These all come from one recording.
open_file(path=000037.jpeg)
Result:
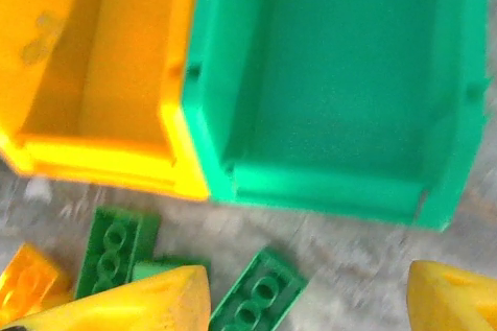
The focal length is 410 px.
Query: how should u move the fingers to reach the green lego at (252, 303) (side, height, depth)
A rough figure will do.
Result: 0.03 m to the left, 0.10 m down, 0.08 m forward
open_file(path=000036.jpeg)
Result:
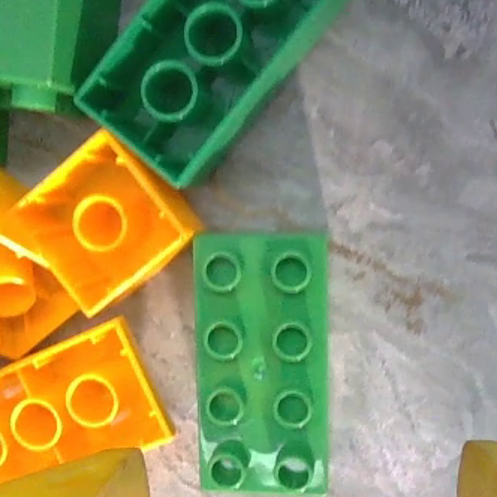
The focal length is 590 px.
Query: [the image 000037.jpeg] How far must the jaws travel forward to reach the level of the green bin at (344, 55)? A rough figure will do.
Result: 0.17 m
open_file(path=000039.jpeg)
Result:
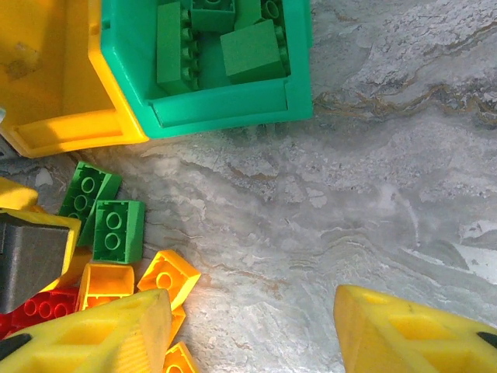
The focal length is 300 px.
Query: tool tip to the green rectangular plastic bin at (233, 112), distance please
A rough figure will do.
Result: 0.14 m
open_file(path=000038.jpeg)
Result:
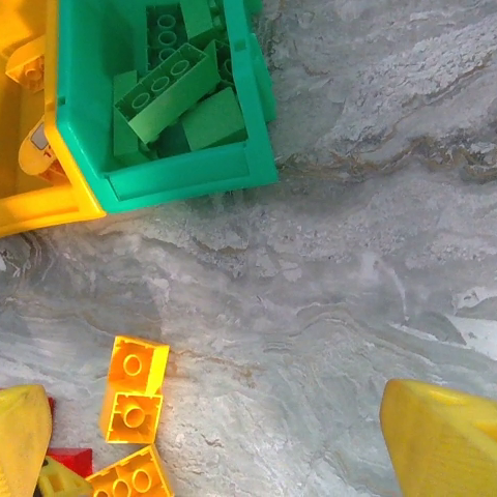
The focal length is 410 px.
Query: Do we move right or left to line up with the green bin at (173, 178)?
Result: left
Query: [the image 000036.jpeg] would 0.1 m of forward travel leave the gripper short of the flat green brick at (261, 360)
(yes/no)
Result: no
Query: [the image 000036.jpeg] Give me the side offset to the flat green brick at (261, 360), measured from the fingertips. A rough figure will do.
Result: 0.01 m to the left
